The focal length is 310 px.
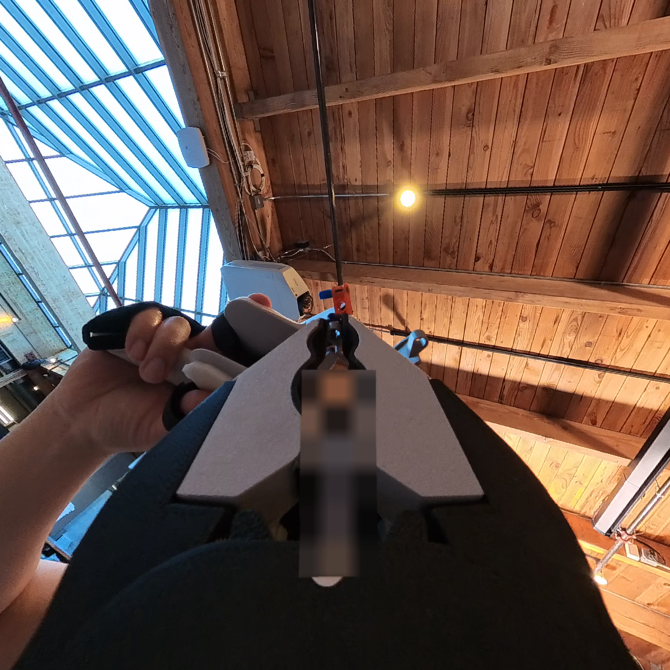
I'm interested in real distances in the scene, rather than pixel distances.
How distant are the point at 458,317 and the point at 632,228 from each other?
1.20 meters

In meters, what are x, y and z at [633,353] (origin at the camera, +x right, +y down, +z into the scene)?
(2.134, 0.139, 2.230)

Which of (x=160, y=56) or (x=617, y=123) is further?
(x=160, y=56)

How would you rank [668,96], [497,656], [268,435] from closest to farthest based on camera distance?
[497,656]
[268,435]
[668,96]

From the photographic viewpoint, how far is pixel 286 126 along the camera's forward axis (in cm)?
259.0

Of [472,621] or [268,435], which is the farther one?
[268,435]

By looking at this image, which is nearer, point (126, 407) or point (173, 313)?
point (126, 407)

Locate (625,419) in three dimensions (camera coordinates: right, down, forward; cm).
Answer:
(234.5, 68.9, 248.8)

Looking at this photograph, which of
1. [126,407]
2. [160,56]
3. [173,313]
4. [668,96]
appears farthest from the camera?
[160,56]

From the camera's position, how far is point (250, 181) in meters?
2.68

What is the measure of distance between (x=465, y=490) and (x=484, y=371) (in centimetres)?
313.6

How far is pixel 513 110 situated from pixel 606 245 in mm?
1010

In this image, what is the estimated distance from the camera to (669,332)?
2.07 m

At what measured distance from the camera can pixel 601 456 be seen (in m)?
2.41

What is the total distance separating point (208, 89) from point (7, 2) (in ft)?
16.13

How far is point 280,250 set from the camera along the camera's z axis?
125.99 inches

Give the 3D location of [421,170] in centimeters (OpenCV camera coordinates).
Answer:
(61.6, -116.2, 228.5)

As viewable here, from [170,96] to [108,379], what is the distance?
646.2cm

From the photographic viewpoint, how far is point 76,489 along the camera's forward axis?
21.5 centimetres

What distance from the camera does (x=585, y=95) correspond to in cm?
173.3

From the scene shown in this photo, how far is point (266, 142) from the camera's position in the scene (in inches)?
108.18

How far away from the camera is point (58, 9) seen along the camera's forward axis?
4390 mm

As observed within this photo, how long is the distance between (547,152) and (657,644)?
16.904 feet
